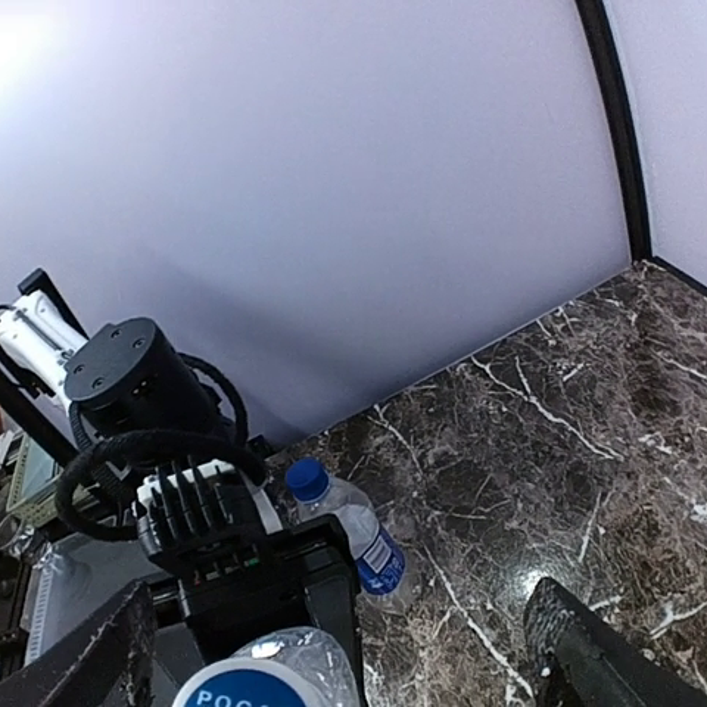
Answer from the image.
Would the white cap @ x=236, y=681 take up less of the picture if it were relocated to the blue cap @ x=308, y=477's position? Yes
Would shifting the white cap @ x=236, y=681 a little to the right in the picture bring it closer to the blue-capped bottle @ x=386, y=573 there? Yes
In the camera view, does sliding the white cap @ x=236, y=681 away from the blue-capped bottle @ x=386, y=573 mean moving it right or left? Left
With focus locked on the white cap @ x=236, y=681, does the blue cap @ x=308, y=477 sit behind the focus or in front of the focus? Behind the focus
